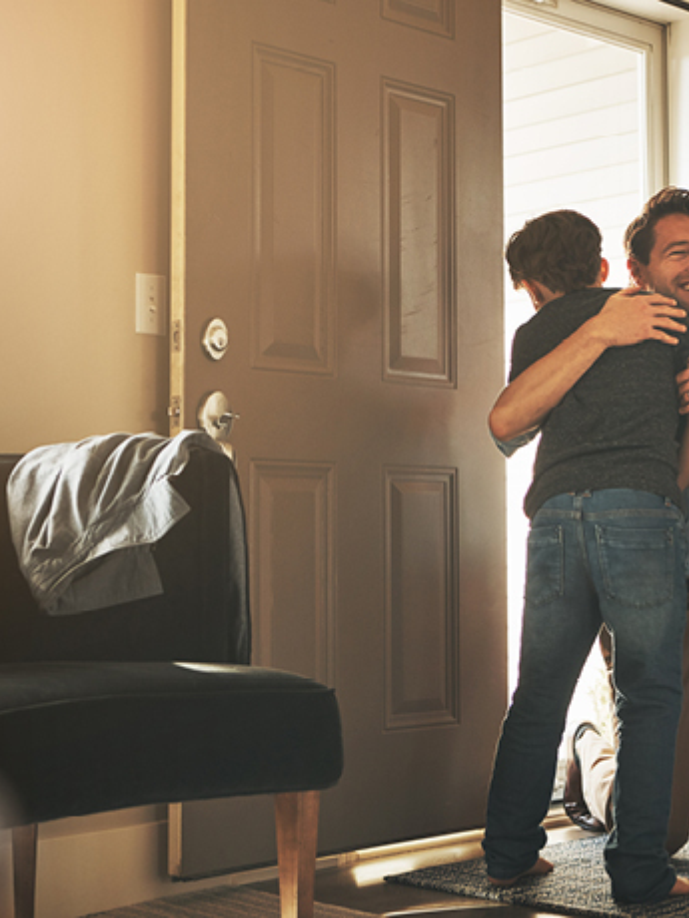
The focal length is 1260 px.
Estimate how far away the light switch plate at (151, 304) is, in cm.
260.2
